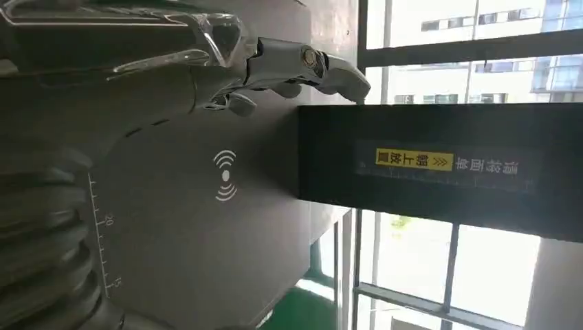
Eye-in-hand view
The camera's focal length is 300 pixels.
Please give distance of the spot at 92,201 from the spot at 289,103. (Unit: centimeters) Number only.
29.7
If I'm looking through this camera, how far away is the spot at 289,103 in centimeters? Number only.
44.3
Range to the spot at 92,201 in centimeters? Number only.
20.7
